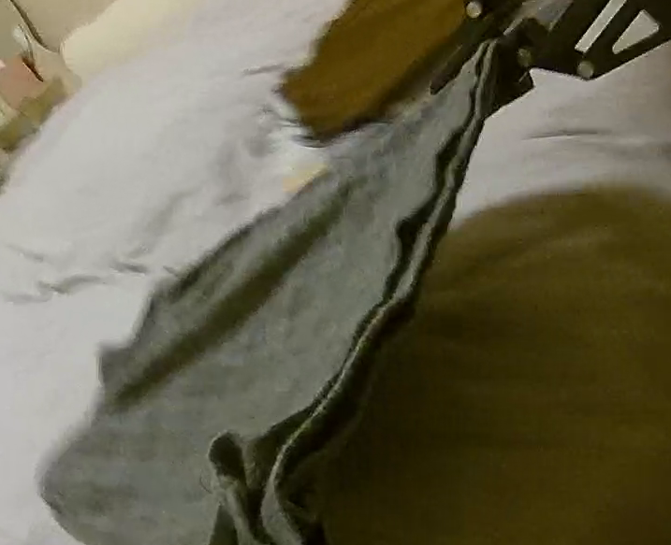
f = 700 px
[INFO] proximity winner the spot at pixel (99, 43) vs the spot at pixel (180, 83): spot at pixel (180, 83)
[INFO] measured distance the spot at pixel (55, 229) to the spot at pixel (261, 32) (millimetres): 373
[INFO] the spot at pixel (282, 45) range from camera (millimetres): 819
[INFO] measured distance the spot at pixel (100, 41) to the spot at pixel (561, 421) (millimetres): 1699
[INFO] range to the spot at pixel (561, 421) (millimetres): 270
